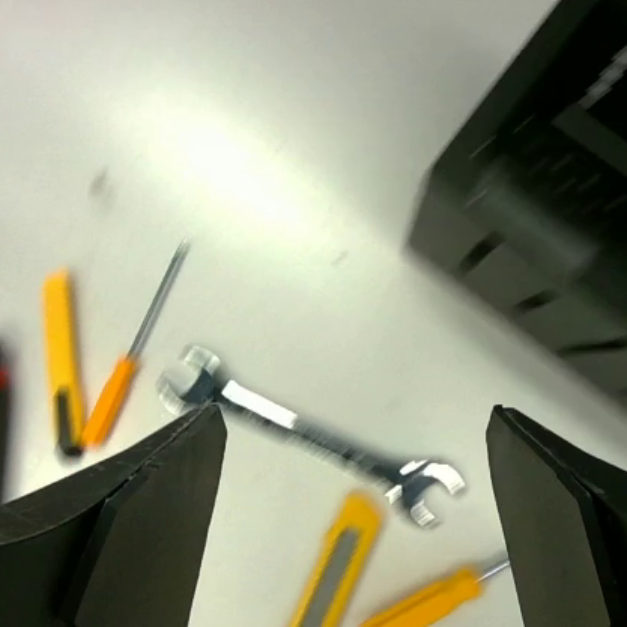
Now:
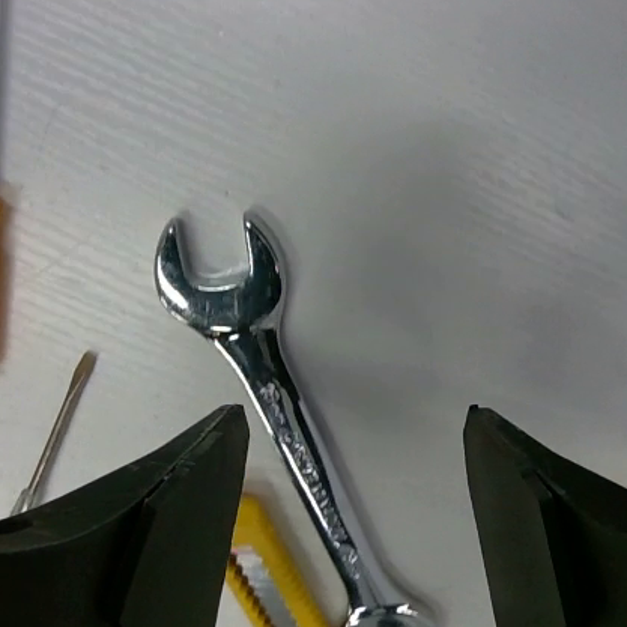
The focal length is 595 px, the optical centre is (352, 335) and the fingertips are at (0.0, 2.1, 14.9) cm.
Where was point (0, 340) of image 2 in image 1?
[111, 431]
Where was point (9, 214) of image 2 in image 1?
[140, 369]
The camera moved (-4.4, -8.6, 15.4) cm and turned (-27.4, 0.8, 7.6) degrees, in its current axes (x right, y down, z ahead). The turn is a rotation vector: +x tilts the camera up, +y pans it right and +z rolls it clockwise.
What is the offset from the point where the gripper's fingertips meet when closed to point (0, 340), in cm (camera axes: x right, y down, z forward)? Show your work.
In image 1: (111, 431)
Lens distortion: small
Without the rotation = (111, 431) rotated by (27.4, -0.8, -7.6) degrees = (90, 173)
Parallax in y = 173 - 340 = -167 px
Pixels from centre = 173 - 335 = -162 px
Depth = (focal length * move down - pixels from centre * move ahead) / parallax = (595 * (-8.6) - (-162) * 15.4) / (-167) = (-5117 - (-2494.8)) / (-167) = -2622.2 / (-167) = 15.7 cm
Right of the camera = (x - centre x) * depth / focal length = (0 - 352) * 15.7 / 595 = -9.3 cm
Down from the camera = (y - centre y) * depth / focal length = (340 - 335) * 15.7 / 595 = 0.1 cm
From the fingertips = (right, down, depth) - fingertips = (-9.3, 0.1, 15.7) - (0.0, 2.1, 14.9) = (-9.3, -2.0, 0.8) cm
Is that point where the fingertips would close? no
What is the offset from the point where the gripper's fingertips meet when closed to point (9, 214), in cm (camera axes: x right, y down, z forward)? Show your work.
In image 1: (140, 369)
Lens distortion: small
Without the rotation = (140, 369) rotated by (27.4, -0.8, -7.6) degrees = (100, 102)
Parallax in y = 102 - 214 = -112 px
Pixels from centre = 102 - 335 = -233 px
Depth = (focal length * move down - pixels from centre * move ahead) / parallax = (595 * (-8.6) - (-233) * 15.4) / (-112) = (-5117 - (-3588.2)) / (-112) = -1528.8 / (-112) = 13.7 cm
Right of the camera = (x - centre x) * depth / focal length = (9 - 352) * 13.7 / 595 = -7.9 cm
Down from the camera = (y - centre y) * depth / focal length = (214 - 335) * 13.7 / 595 = -2.8 cm
From the fingertips = (right, down, depth) - fingertips = (-7.9, -2.8, 13.7) - (0.0, 2.1, 14.9) = (-7.9, -4.9, -1.2) cm
Is that point where the fingertips would close? no
